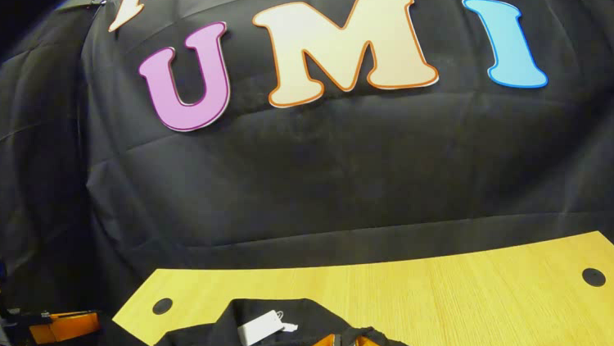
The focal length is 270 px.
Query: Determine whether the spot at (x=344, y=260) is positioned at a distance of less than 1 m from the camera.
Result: Yes.
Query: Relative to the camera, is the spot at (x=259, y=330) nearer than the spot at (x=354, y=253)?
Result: Yes.
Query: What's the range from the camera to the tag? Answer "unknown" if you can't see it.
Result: 0.348 m.
